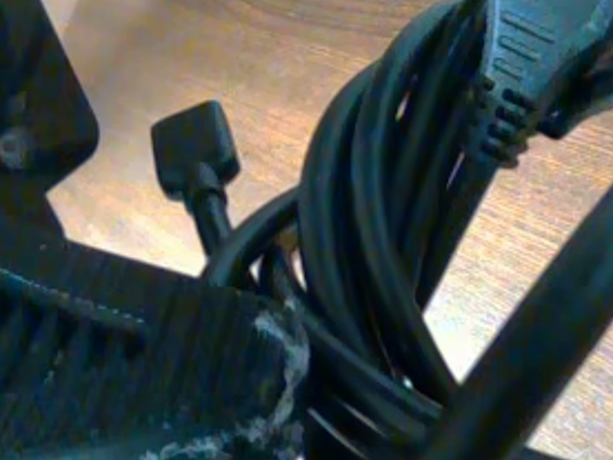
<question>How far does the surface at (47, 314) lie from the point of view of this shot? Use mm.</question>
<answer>83 millimeters</answer>
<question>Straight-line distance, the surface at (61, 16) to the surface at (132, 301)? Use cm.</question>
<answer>82.2 centimeters</answer>
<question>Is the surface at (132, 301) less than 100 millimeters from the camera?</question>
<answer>yes</answer>
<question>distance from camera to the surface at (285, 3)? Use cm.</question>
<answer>52.7 centimeters</answer>
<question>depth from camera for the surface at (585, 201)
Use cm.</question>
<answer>31.7 centimeters</answer>
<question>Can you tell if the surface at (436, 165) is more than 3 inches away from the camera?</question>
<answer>yes</answer>
